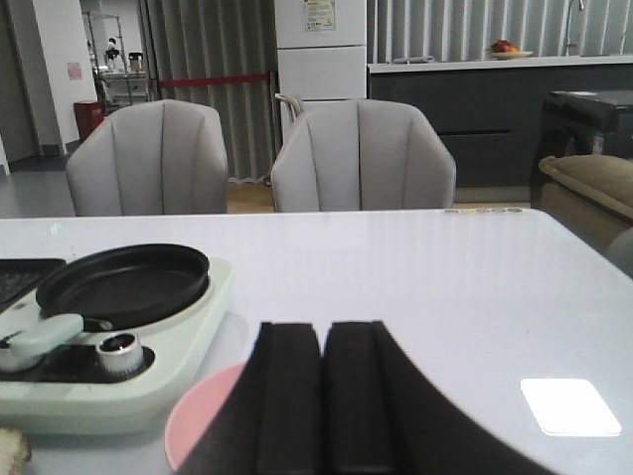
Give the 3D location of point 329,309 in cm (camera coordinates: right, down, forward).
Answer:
(1.5, 8.6, 59.0)

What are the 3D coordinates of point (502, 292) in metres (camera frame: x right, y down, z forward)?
(0.231, 0.068, 0.615)

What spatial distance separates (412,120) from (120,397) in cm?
119.0

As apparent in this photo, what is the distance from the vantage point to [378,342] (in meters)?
0.102

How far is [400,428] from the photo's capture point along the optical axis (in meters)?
0.075

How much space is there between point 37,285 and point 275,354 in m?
0.544

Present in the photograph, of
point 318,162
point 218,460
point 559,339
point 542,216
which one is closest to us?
point 218,460

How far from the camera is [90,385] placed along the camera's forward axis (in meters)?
0.374

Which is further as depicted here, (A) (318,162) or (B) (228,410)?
(A) (318,162)

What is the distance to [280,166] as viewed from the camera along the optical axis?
132.0 cm

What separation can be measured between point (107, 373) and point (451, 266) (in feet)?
1.557

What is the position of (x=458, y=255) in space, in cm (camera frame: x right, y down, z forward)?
(21.0, 2.7, 72.7)

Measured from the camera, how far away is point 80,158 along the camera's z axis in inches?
55.44

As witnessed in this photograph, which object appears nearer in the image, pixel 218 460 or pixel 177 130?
pixel 218 460

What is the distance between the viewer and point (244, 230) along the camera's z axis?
0.861 m

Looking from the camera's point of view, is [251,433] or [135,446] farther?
[135,446]

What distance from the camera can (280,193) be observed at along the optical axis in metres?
1.320

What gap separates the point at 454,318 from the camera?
56.1 cm

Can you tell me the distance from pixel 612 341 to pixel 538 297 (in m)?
0.102

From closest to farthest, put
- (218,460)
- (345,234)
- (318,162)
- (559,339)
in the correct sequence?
(218,460), (559,339), (345,234), (318,162)

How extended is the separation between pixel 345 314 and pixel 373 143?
912 mm

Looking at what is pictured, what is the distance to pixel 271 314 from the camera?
1.915ft

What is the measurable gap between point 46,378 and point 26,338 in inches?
1.73
